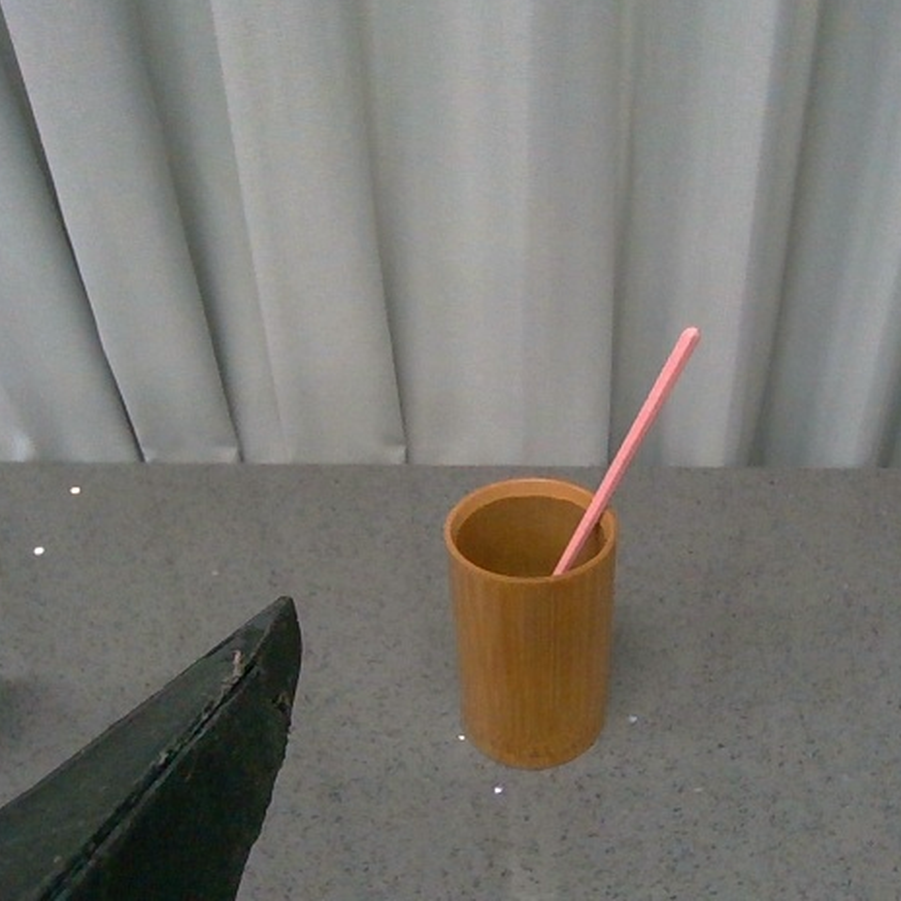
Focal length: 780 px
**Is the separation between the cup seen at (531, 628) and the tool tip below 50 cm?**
yes

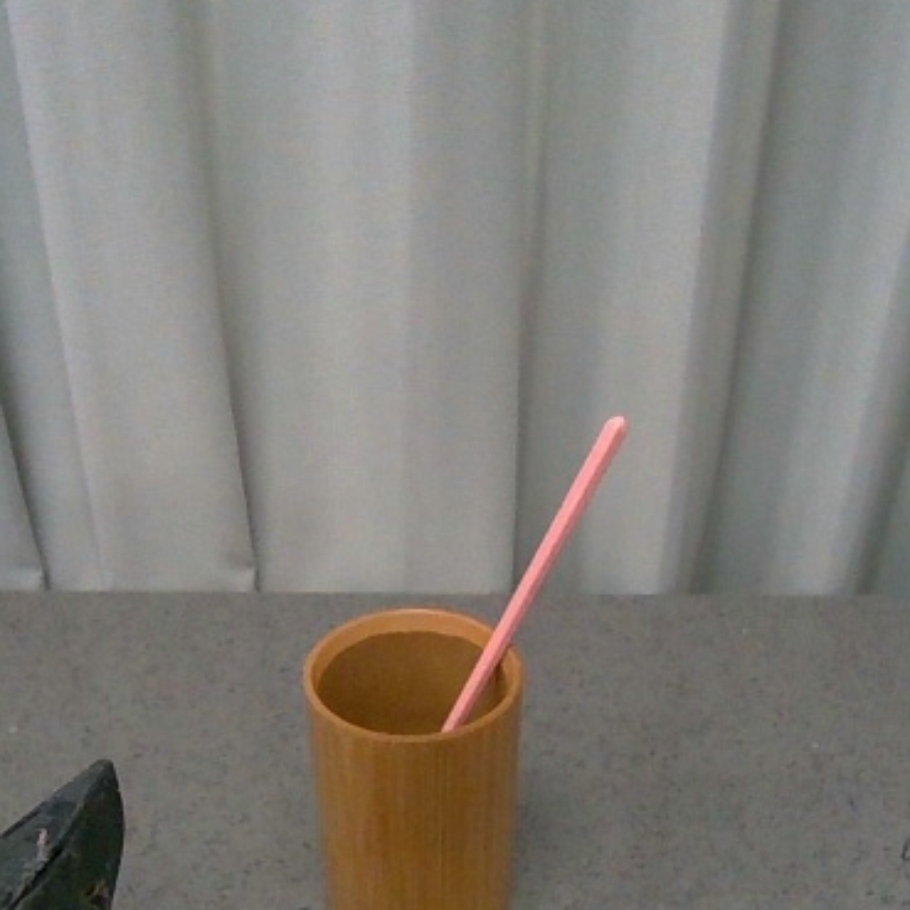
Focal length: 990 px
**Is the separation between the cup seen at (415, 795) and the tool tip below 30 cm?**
yes

